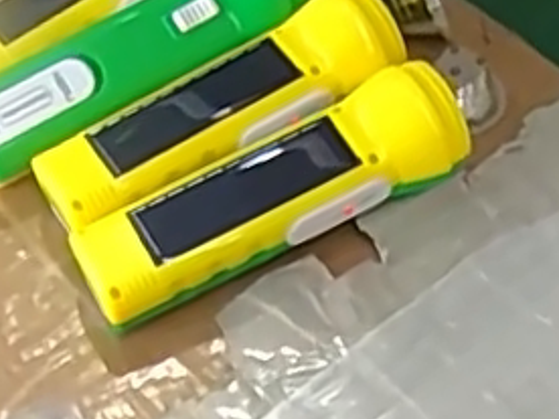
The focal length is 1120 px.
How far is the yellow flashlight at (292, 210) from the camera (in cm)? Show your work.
Edges: (86, 281), (460, 101)
Real size ≈ 16.8 cm
Apparent size = √((460 - 86)² + (281 - 101)²) = 415 px
Depth = focal length · real size / apparent size = 1120 · 16.8 / 415 = 45.3 cm
